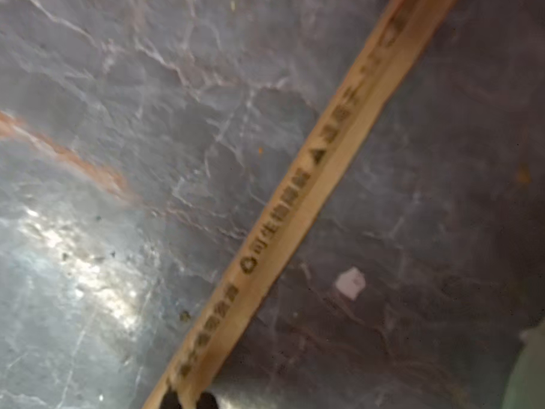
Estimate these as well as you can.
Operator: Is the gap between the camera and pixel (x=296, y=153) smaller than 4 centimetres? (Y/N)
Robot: N
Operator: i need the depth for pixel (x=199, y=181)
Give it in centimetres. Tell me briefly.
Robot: Around 10.3 centimetres.
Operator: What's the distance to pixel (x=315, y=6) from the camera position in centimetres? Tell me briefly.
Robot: Looks like 10.0 centimetres.
